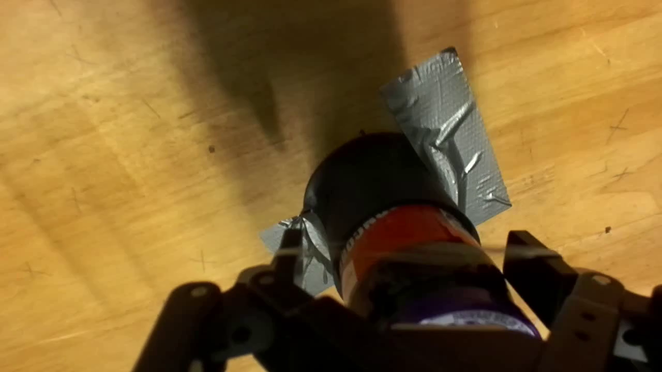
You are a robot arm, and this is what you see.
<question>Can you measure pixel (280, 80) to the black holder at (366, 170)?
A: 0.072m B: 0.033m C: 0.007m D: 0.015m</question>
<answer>A</answer>
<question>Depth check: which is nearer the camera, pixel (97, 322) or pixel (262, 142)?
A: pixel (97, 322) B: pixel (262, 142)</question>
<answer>B</answer>
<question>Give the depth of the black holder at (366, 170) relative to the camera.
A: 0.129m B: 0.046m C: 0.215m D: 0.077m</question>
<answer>C</answer>
